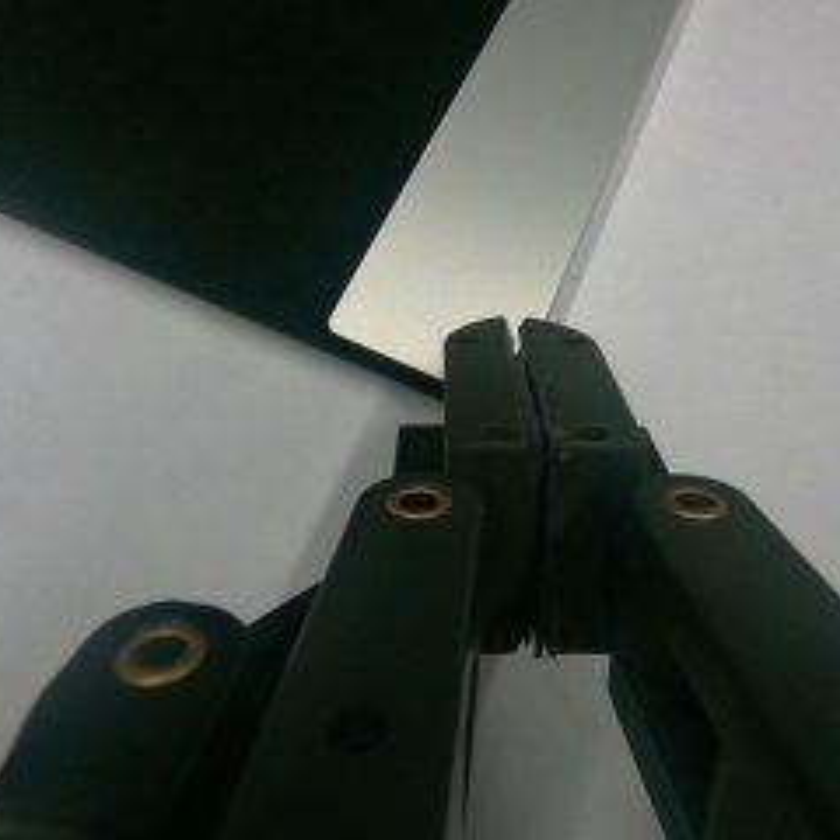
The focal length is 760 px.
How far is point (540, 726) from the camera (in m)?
0.097
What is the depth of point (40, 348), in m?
0.108
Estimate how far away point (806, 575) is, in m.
0.064
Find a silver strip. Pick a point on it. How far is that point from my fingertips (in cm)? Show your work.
Where the fingertips would meet: at (499, 387), depth ~ 10.8 cm
Silver strip: at (488, 232), depth ~ 12.6 cm
Forward = object depth - fingertip depth = 12.6 - 10.8 = 1.8 cm
Right of the fingertips ~ -0.1 cm
Down from the fingertips ~ -2.6 cm
Total distance = sqrt(forward**2 + right**2 + down**2) = sqrt(1.8**2 + (-0.1)**2 + (-2.6)**2) = 3.2 cm
